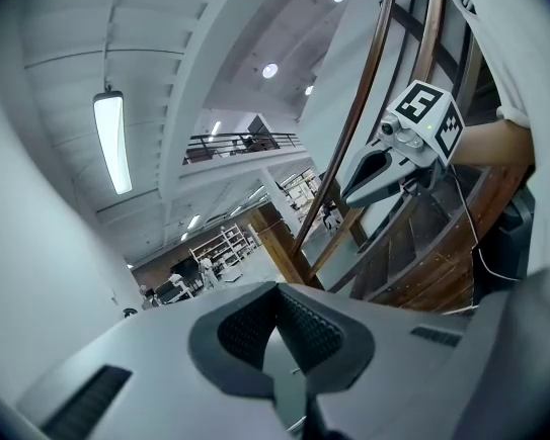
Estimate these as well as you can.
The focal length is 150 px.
depth from camera for the spot at (346, 127)
Answer in cm. Return JSON.
=> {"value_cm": 53}
depth from camera for the spot at (329, 92)
Answer in cm. Return JSON.
=> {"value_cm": 150}
depth from camera for the spot at (364, 221)
Answer in cm. Return JSON.
=> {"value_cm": 203}
depth from camera for the spot at (303, 169)
Answer in cm. Return JSON.
=> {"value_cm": 605}
depth from camera for the spot at (384, 262)
Answer in cm. Return JSON.
=> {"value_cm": 112}
